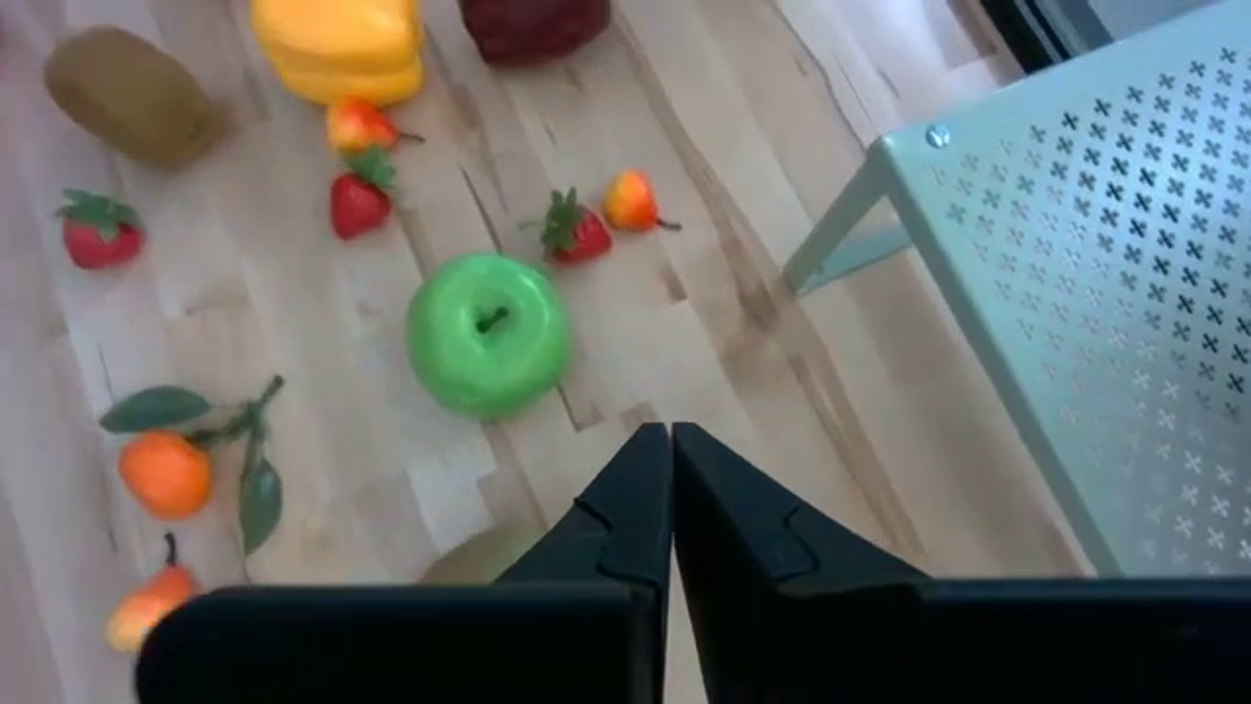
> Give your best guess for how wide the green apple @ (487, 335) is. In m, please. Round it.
That'd be about 0.07 m.
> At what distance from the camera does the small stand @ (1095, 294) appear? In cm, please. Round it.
23 cm.
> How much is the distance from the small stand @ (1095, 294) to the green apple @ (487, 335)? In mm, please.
~236 mm
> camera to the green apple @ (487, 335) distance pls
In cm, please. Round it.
About 28 cm.
